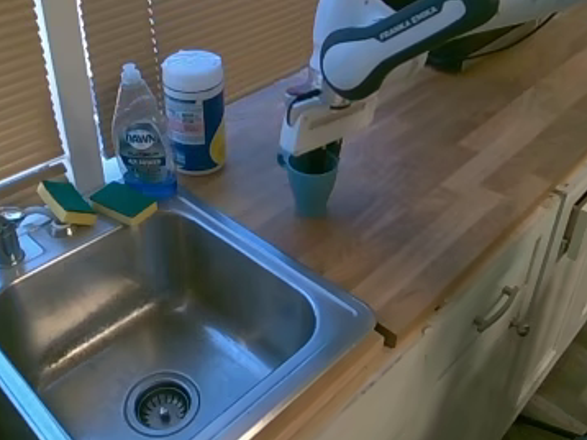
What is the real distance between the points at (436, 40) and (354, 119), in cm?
31.6
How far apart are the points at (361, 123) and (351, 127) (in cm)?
2.6
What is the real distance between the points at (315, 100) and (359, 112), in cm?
10.9
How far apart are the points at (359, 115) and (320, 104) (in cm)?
11.1
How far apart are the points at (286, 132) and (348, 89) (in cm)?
16.7
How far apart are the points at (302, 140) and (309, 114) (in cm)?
4.3
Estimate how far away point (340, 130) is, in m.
1.083
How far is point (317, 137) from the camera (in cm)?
104.6
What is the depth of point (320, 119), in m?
1.039
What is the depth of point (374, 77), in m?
0.863
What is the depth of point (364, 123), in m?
1.126
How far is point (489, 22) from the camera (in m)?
0.779
